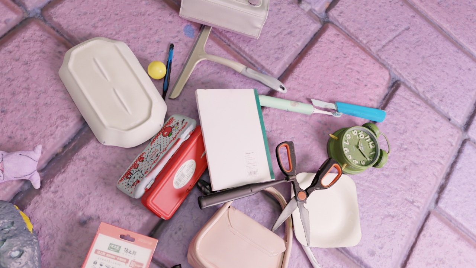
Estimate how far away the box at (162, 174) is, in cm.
71.0
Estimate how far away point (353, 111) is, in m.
0.854
